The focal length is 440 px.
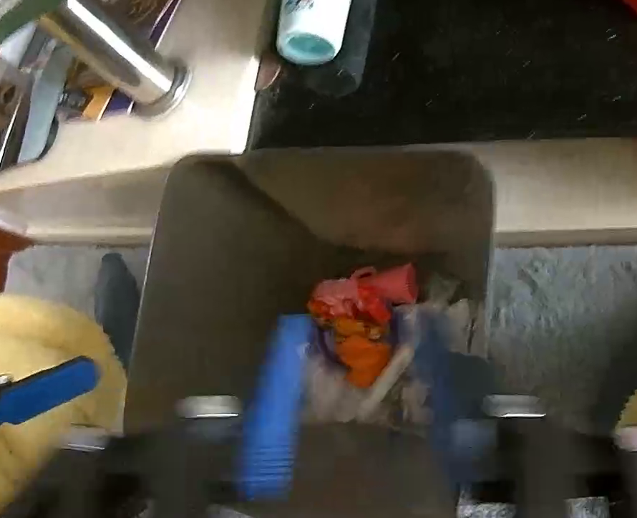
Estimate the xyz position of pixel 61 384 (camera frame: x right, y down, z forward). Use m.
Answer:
(-0.120, 0.060, 0.175)

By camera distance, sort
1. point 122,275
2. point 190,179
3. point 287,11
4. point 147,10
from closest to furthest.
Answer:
point 287,11 → point 190,179 → point 147,10 → point 122,275

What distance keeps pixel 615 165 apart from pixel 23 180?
0.532 metres

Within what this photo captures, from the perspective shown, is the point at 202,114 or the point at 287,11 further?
the point at 202,114

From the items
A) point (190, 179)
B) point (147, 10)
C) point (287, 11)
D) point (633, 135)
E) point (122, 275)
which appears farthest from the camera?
point (122, 275)

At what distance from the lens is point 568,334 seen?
34.7cm

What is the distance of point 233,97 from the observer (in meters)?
0.265

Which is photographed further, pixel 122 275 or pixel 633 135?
pixel 122 275

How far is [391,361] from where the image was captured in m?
0.370

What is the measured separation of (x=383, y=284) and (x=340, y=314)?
0.164 ft

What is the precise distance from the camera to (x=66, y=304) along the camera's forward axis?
2.012ft

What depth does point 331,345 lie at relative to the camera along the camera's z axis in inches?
15.15

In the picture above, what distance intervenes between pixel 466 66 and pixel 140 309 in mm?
233

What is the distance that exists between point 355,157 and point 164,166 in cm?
13.7

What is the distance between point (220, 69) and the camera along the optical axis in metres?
0.276

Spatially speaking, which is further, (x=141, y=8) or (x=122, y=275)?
(x=122, y=275)

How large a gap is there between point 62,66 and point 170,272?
0.865ft

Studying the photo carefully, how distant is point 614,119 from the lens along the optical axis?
18.1 centimetres

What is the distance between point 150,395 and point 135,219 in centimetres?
25.6

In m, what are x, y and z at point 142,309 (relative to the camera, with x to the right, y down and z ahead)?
(-0.104, 0.031, 0.244)

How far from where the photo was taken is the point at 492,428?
77mm

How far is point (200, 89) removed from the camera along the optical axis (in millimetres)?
278

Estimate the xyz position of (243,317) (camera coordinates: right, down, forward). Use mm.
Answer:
(-57, 45, 329)
